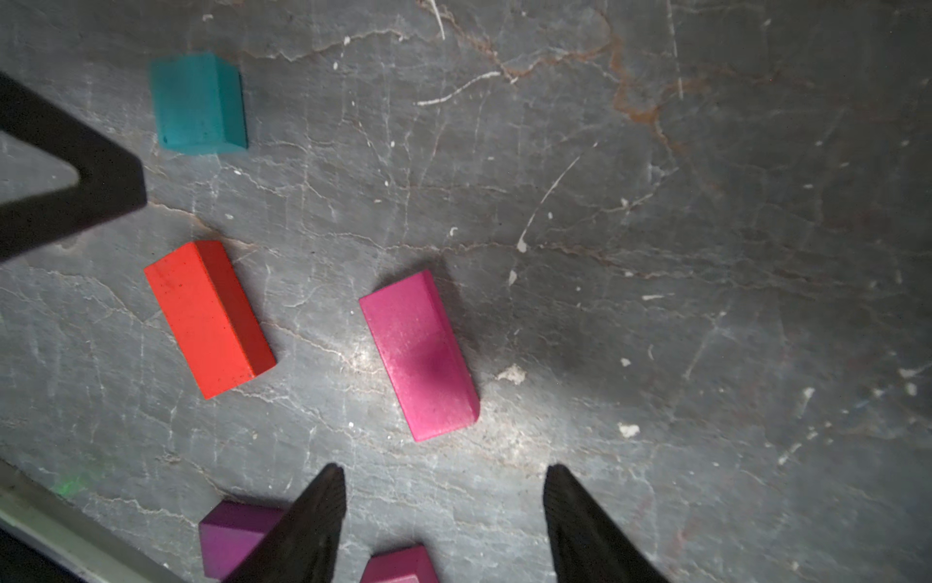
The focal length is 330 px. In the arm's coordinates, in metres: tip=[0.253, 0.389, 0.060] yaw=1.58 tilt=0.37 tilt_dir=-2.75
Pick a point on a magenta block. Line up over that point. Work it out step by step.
Magenta block: pixel (418, 353)
Where the gripper would land: (466, 417)
Error right in the picture ≈ -0.019 m
Error up in the picture ≈ 0.024 m
Picture right, in the arm's axes = (cos(yaw), sin(yaw)) = (cos(1.58), sin(1.58)) = (-0.009, 1.000)
Picture up, in the arm's axes = (-sin(yaw), cos(yaw)) = (-1.000, -0.009)
Move = error right * picture right + error up * picture up = -0.019 * (-0.009, 1.000) + 0.024 * (-1.000, -0.009) = (-0.024, -0.019) m
Target = tip + move = (0.253, 0.389) + (-0.024, -0.019) = (0.229, 0.370) m
Distance to move = sqrt((-0.024)^2 + (-0.019)^2) = 0.031 m
Already lined up (within 0.02 m)? 0.031 >= 0.02, so no
